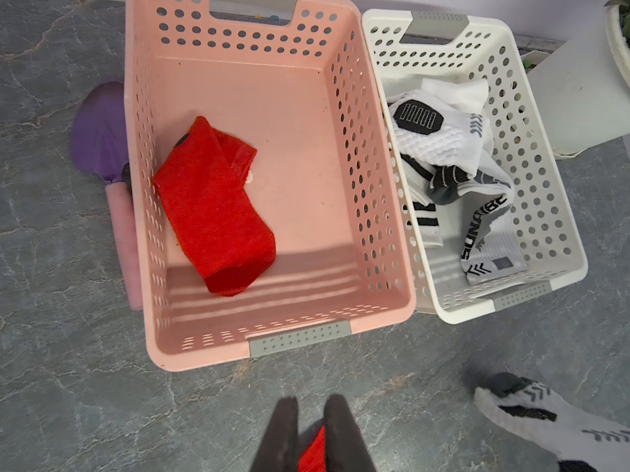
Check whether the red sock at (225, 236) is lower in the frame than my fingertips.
No.
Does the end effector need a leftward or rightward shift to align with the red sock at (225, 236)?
Going by the photo, left.
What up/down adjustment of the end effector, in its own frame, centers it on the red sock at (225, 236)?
The gripper should go 2.1 inches down.
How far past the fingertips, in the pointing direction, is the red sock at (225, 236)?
Approximately 8.1 inches.
